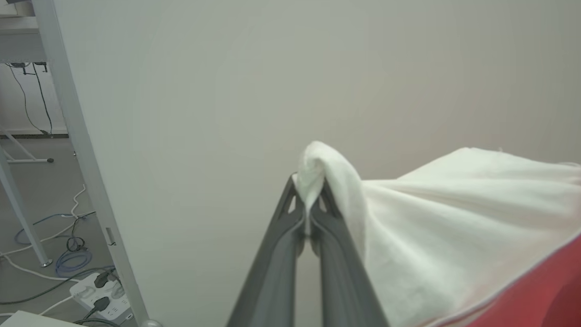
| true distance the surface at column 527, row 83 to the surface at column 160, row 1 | 41 cm |
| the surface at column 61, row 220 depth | 117 cm |
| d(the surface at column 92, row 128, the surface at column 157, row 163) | 9 cm |
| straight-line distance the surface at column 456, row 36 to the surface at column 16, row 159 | 271 cm |
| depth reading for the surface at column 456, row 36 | 26 cm |
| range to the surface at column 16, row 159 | 182 cm |
